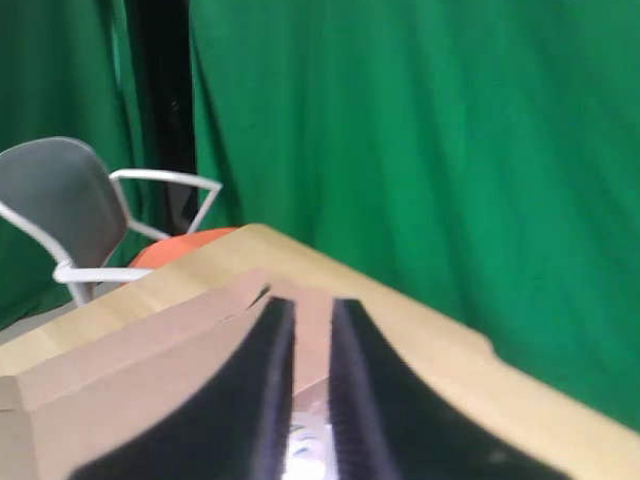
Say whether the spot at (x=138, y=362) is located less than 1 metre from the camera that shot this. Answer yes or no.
Yes.
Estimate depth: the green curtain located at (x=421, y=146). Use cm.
Approximately 94.9 centimetres.
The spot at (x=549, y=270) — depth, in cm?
89.3 centimetres.
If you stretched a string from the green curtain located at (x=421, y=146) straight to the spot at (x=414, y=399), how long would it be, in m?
Estimated: 0.909 metres.
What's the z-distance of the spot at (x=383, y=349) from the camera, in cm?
The camera is 9.5 centimetres from the spot at (x=383, y=349).
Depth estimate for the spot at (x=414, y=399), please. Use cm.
Roughly 7.9 centimetres from the viewpoint.
